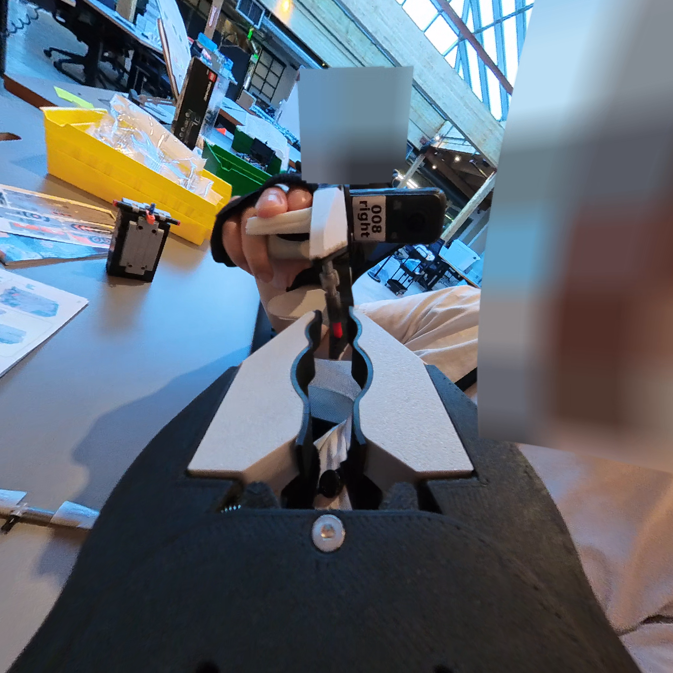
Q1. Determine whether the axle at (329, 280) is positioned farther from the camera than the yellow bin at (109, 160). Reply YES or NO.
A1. NO

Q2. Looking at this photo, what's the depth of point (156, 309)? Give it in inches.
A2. 16.4in

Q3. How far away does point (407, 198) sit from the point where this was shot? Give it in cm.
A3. 23.4cm

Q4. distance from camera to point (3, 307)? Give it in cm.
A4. 29.6cm

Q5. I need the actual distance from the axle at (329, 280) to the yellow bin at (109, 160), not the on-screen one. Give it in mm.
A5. 611mm

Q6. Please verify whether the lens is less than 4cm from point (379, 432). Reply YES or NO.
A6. NO

